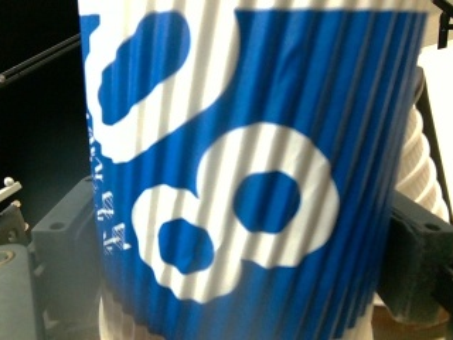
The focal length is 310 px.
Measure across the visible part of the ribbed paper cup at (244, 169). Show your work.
True span ~ 5.6 cm
Edge pixels: (92, 169), (394, 169)
Apparent span = 394 - 92 = 302 px
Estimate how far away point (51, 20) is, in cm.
114.7
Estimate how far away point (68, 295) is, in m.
0.069
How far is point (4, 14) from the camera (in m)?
1.060
